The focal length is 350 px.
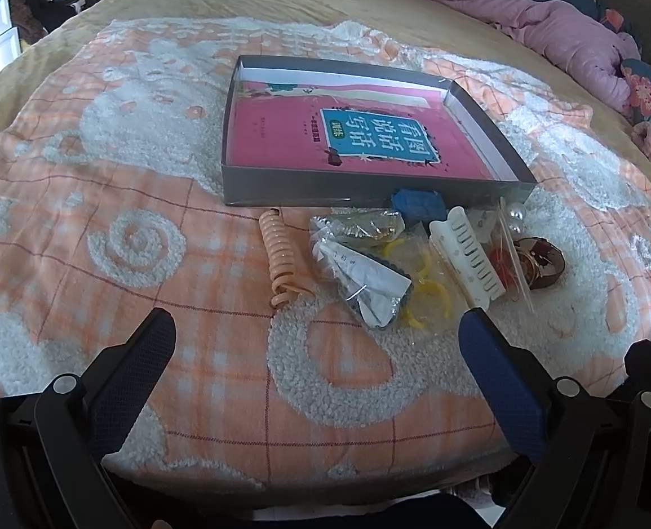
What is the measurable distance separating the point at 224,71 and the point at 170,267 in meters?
0.320

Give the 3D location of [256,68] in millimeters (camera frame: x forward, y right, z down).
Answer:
(378, -87, -243)

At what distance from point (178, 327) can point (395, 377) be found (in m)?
0.139

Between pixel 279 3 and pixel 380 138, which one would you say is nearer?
pixel 380 138

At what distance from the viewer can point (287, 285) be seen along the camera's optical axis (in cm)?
22.6

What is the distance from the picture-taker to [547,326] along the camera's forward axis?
238 mm

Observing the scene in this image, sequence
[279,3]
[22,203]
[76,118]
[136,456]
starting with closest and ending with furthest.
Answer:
[136,456] → [22,203] → [76,118] → [279,3]

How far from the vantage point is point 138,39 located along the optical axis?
17.29 inches

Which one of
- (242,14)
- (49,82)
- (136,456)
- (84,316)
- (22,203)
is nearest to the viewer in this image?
(136,456)

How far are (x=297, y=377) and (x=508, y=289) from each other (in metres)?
0.180

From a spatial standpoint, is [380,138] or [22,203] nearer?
[22,203]

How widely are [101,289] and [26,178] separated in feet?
0.573

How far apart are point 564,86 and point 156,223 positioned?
3.551 feet

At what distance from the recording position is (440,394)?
20.8 centimetres

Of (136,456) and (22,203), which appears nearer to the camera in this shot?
(136,456)

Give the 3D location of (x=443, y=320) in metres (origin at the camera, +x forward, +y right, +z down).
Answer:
(0.229, 0.081, 0.040)

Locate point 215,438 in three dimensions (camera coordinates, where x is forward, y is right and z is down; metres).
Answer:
(0.177, -0.062, 0.103)

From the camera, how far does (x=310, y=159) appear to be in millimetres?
315

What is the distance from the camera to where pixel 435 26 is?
0.811 meters

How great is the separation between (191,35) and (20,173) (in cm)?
40.8

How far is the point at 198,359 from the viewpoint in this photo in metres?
0.195

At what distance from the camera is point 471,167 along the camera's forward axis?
1.165 feet

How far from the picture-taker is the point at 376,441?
0.194m
